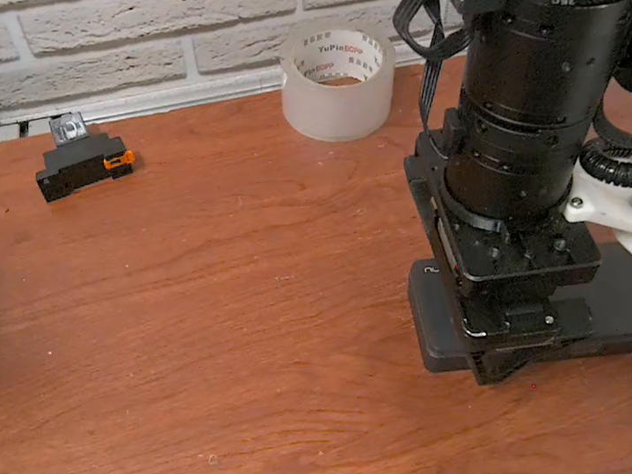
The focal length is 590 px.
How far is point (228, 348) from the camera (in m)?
0.393
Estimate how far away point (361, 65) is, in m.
0.526
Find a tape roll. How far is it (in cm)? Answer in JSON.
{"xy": [336, 61], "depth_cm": 53.1}
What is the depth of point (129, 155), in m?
0.473
